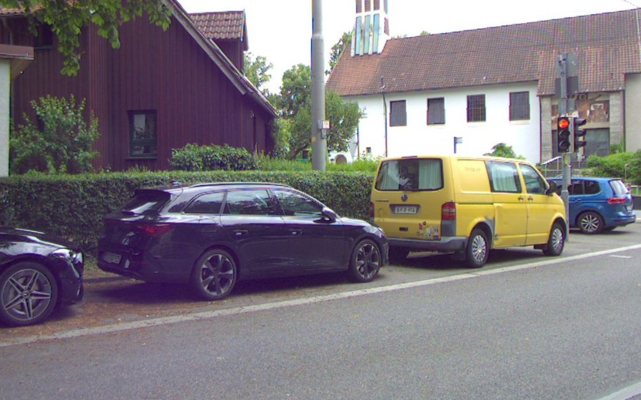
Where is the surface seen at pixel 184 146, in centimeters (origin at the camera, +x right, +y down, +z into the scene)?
(-357, -135, 1580)

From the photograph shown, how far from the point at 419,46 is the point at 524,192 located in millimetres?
48441

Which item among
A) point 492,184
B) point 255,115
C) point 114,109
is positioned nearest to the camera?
point 492,184

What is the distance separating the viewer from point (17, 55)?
12.8 metres

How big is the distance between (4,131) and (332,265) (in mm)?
11352

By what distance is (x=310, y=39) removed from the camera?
1458 centimetres

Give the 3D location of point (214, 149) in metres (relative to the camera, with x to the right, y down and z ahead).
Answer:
(-2.86, -1.30, 16.35)

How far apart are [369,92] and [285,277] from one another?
4923cm

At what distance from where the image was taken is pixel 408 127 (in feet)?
183

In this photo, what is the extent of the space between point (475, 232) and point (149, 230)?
630 centimetres

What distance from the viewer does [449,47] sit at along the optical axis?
57.5 m

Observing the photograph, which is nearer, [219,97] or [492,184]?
[492,184]

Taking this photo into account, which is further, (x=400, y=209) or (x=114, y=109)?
(x=114, y=109)

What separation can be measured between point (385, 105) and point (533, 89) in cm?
1239

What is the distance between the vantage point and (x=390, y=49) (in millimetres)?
60233

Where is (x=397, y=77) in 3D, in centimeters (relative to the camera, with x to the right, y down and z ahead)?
(665, -1054, 5614)

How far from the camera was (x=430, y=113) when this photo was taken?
55132 mm

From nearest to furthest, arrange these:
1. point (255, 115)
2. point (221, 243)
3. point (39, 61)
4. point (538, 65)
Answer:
point (221, 243) < point (39, 61) < point (255, 115) < point (538, 65)

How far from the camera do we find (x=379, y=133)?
56747 millimetres

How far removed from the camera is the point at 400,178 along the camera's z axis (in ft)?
40.7

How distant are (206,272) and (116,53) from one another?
11.8 metres

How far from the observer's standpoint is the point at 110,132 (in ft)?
57.0
